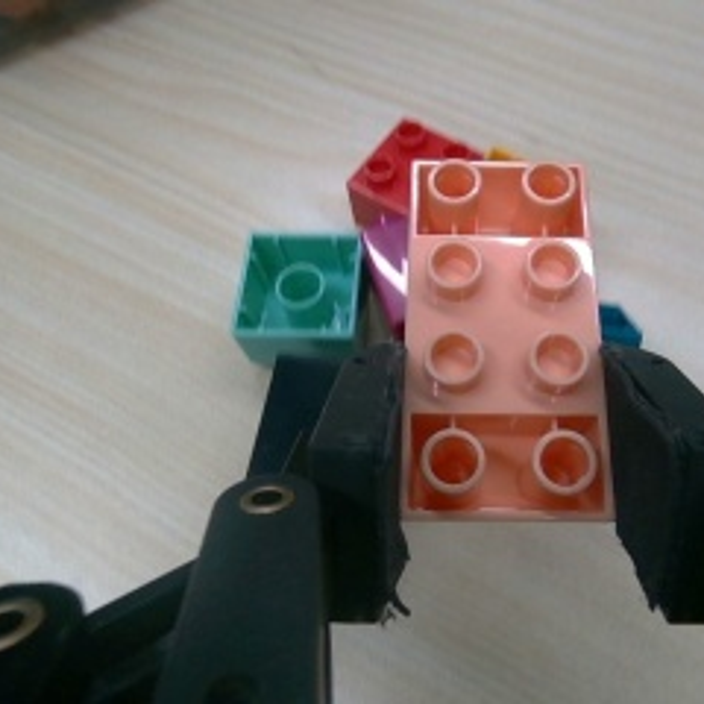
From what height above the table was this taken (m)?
~0.168 meters
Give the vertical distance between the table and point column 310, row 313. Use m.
~0.020 meters
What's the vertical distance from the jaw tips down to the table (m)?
~0.064 meters
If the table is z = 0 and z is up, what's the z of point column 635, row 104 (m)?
~0.000 meters
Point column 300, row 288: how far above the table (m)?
~0.016 meters
